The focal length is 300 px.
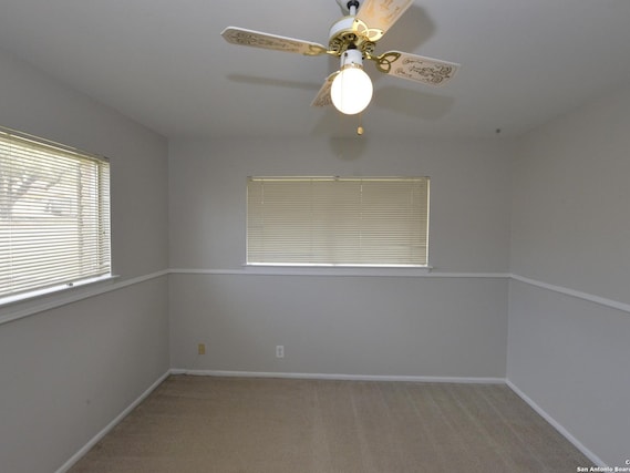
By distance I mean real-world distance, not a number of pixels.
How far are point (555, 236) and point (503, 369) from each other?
4.77 feet

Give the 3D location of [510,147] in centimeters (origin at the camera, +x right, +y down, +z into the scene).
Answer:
(190, -86, 290)

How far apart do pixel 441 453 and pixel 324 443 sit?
0.81 metres

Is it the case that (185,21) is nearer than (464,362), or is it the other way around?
(185,21)

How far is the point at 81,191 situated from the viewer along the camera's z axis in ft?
6.77

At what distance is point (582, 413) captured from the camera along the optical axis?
2098 mm

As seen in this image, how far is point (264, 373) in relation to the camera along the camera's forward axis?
3.07m

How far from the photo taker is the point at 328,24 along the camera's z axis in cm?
132

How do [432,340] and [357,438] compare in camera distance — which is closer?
[357,438]

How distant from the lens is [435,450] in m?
2.11

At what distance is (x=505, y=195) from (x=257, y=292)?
2.64 metres

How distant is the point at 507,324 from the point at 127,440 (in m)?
3.40

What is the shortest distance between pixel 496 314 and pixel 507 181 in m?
1.31

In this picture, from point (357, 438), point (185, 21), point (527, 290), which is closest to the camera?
point (185, 21)

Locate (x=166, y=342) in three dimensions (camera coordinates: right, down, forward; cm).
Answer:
(-151, 108, 308)

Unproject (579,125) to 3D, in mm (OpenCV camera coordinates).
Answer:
(1905, -797, 2147)

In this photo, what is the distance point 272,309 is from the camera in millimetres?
3051

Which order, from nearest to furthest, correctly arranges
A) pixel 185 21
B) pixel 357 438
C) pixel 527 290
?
pixel 185 21
pixel 357 438
pixel 527 290

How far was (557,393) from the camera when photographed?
91.8 inches

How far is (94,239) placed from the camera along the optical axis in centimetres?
218

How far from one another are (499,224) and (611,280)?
112cm

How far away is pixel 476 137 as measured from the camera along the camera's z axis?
9.43 ft

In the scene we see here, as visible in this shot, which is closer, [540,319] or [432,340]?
[540,319]
